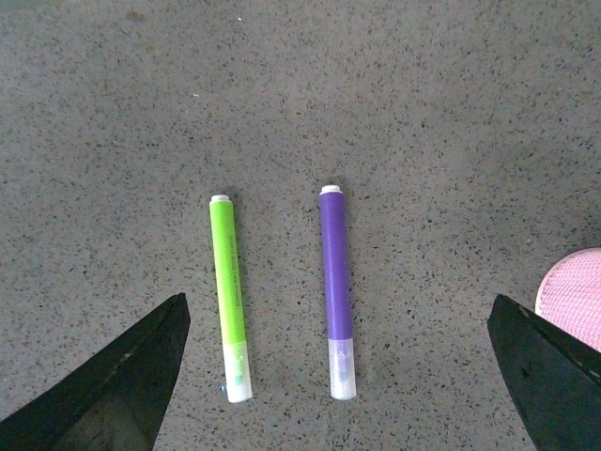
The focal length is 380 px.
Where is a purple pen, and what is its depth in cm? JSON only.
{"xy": [343, 389], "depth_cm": 22.5}
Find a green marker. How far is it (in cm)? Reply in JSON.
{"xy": [238, 387], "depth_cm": 23.3}
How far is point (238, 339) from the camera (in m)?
0.236
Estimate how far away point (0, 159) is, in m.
0.286
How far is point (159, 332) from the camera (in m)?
0.082
